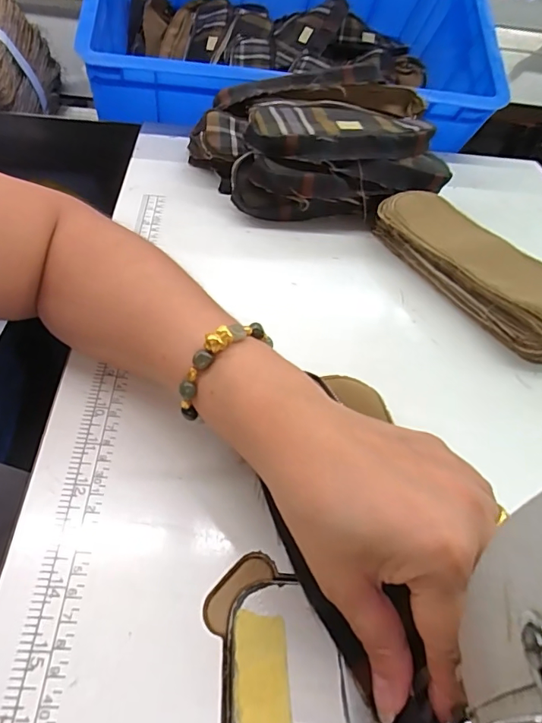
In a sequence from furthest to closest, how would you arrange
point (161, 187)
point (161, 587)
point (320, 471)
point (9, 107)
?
point (9, 107) → point (161, 187) → point (161, 587) → point (320, 471)

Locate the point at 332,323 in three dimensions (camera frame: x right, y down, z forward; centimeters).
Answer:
(5.1, -3.4, 39.6)

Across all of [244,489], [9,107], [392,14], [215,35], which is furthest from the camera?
[392,14]

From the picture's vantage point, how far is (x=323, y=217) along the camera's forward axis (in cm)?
44.8

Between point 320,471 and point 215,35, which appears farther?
point 215,35

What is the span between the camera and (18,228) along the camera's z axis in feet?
0.82

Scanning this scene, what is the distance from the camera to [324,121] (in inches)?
16.63

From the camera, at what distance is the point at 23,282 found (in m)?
0.26

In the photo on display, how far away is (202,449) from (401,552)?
13.3 centimetres

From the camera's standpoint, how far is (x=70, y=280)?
266mm

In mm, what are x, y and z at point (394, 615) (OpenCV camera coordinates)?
(53, 111, 224)

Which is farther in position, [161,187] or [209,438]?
[161,187]

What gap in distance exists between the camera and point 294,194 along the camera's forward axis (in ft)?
1.35

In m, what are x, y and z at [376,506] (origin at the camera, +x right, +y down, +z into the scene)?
(0.042, 0.058, 0.198)

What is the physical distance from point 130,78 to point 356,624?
21.95 inches

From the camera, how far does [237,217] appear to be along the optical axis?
17.36 inches

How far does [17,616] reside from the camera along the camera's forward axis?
0.22m

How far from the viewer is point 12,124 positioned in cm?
52.8

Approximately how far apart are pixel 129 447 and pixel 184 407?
57mm

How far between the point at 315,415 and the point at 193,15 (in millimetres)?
720

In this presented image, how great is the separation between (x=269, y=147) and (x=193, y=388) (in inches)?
10.68
